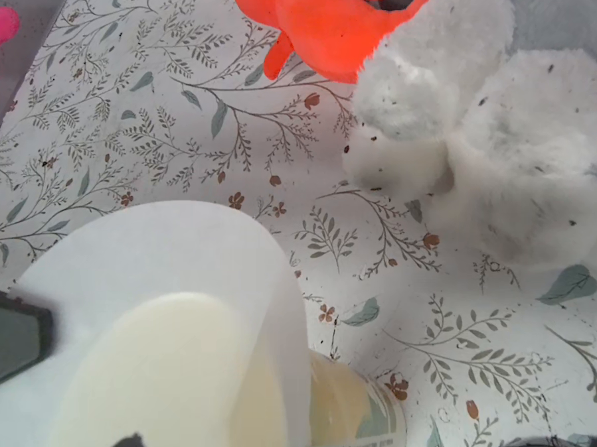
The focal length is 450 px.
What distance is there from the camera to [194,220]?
158 mm

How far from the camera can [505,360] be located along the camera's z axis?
25.2cm

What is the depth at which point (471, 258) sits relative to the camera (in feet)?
0.923

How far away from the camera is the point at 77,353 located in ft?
0.525

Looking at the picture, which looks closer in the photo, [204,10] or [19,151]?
[204,10]

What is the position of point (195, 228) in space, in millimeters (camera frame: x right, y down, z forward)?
(-33, 1, 157)

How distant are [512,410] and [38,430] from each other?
22.4 centimetres

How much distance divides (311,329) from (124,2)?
48.5 centimetres

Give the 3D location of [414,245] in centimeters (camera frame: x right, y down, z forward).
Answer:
(8.3, 1.4, 30.4)

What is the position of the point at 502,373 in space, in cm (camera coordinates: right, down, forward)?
(12.2, 8.3, 25.1)

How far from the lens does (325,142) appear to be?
0.371m

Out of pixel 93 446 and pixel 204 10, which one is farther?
pixel 204 10

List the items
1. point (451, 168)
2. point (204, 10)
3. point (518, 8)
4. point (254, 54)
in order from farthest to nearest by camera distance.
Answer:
point (204, 10), point (254, 54), point (451, 168), point (518, 8)

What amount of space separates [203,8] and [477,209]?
1.345 feet

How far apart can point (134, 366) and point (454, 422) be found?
0.616ft

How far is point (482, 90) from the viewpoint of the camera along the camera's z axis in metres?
0.180

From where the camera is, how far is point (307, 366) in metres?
0.132

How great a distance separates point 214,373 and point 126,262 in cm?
4.6

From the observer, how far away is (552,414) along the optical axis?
0.231 metres

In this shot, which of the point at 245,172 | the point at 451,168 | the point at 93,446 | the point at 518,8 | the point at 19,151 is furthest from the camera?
the point at 19,151

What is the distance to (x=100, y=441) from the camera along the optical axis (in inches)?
6.10

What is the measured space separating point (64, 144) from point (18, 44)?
0.222 m

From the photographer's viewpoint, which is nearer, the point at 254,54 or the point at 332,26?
the point at 332,26
